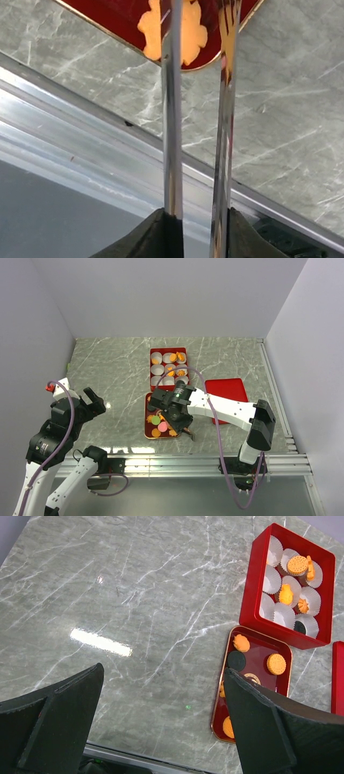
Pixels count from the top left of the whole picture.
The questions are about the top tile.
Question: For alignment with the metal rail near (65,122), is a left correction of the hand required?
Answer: yep

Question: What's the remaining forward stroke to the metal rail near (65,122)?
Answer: About 118 millimeters along the axis.

